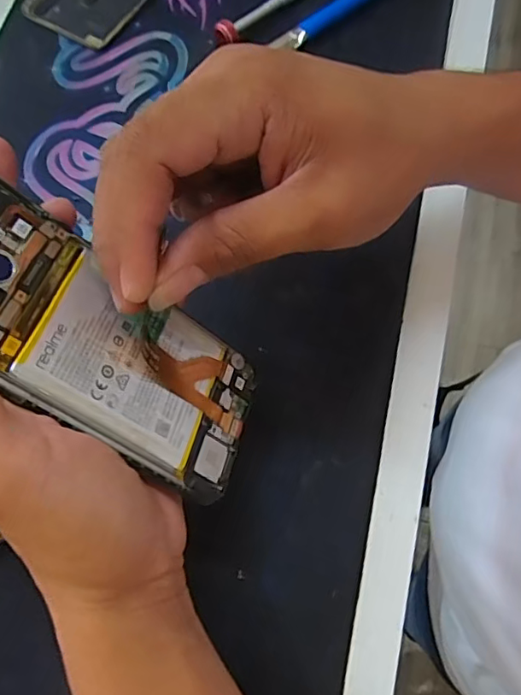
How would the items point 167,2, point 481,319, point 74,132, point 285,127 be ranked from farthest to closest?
1. point 481,319
2. point 167,2
3. point 74,132
4. point 285,127

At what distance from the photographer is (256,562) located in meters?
0.266

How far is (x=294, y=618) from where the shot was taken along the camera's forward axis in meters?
0.257

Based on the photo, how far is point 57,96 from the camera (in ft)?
1.195

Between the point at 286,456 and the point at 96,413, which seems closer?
the point at 96,413

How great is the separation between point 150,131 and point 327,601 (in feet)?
0.700

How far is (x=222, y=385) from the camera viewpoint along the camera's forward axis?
9.71 inches

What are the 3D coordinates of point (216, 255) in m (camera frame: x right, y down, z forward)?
(-0.015, -0.032, 0.194)

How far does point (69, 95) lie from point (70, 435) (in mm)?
273

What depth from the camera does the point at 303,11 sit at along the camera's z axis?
391 mm

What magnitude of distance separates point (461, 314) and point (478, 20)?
0.994 m

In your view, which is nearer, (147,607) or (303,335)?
(147,607)

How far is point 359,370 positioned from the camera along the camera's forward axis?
0.299 metres

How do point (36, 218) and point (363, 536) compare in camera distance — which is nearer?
point (36, 218)

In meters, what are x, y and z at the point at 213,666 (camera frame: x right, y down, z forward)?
(-0.018, 0.119, 0.212)

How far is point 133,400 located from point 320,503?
0.114 m

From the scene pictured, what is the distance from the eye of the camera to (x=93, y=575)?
18.1 centimetres

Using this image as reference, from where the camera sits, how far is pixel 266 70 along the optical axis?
0.581ft

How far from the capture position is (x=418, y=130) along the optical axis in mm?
195

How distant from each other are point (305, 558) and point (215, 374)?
0.327 ft

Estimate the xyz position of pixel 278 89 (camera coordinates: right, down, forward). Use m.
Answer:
(0.005, -0.082, 0.176)

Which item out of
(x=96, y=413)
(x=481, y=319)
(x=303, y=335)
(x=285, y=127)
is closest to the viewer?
(x=285, y=127)

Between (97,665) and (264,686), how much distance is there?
9.2 centimetres
